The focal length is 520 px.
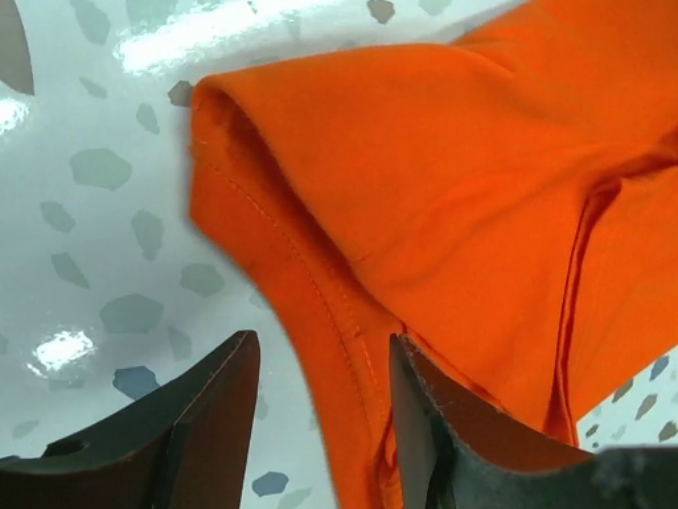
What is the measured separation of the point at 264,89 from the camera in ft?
0.512

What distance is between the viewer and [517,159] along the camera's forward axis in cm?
21.2

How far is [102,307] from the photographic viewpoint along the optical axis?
0.175m

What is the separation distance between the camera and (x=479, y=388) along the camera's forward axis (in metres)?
0.240

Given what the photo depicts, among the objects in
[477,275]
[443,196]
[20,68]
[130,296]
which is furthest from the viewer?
[477,275]

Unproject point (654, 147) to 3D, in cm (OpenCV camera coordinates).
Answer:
(15.5, -5.3, 24.7)

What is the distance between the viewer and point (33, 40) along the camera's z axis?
15.0cm

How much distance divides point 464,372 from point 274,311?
0.095 m

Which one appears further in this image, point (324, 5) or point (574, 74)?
point (574, 74)

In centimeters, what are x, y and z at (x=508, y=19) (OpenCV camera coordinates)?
(6.6, -9.2, 19.9)

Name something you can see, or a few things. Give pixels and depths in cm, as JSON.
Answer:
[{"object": "orange-red t-shirt", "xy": [475, 187], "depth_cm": 20.7}]

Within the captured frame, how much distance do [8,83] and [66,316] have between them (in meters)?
0.073

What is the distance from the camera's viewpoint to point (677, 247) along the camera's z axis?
284 mm

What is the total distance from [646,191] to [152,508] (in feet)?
0.800

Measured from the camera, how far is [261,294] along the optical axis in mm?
197

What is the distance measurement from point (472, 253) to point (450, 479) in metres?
0.164

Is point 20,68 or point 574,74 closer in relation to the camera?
point 20,68

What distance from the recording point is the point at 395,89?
0.172m
